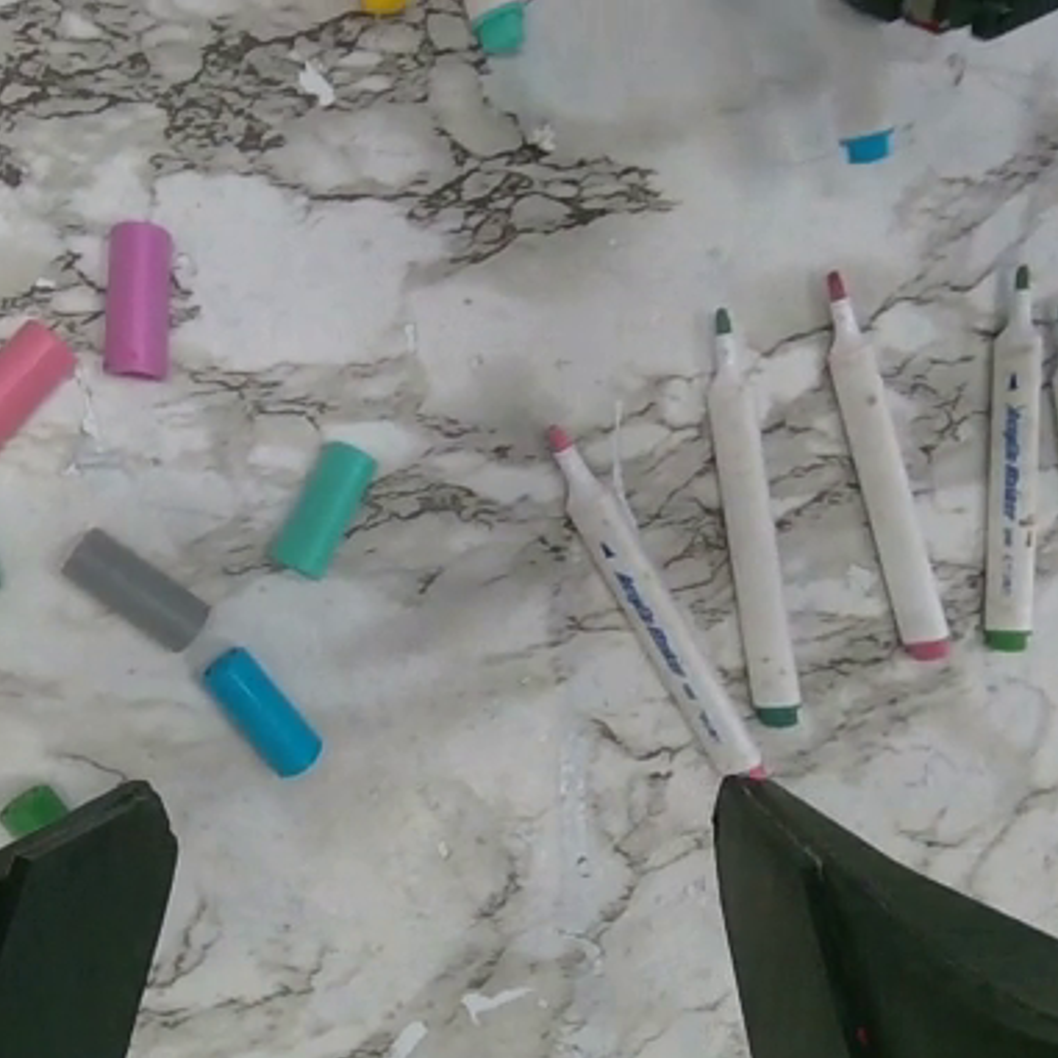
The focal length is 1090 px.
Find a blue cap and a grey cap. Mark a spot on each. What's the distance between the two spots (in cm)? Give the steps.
Blue cap: pixel (245, 692), depth ≈ 24.3 cm
Grey cap: pixel (109, 570), depth ≈ 22.8 cm
Difference across the image ≈ 3.6 cm
Depth difference = 24.3 - 22.8 = 1.5 cm
Total distance = √(difference across the image² + depth difference²) = √(3.6² + 1.5²) = 3.9 cm
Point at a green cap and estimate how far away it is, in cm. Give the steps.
Location: (345, 470)
Edge pixels: (295, 567), (356, 449)
Size in the image = √((356 - 295)² + (567 - 449)²) = 133 px
Real size ≈ 3.0 cm
Depth = focal length × real size / size in the image = 1090 × 3.0 / 133 = 24.6 cm
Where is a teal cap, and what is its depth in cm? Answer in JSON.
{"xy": [498, 29], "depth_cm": 24.7}
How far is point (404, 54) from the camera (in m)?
0.24
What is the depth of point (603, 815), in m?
0.29
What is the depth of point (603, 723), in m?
0.29
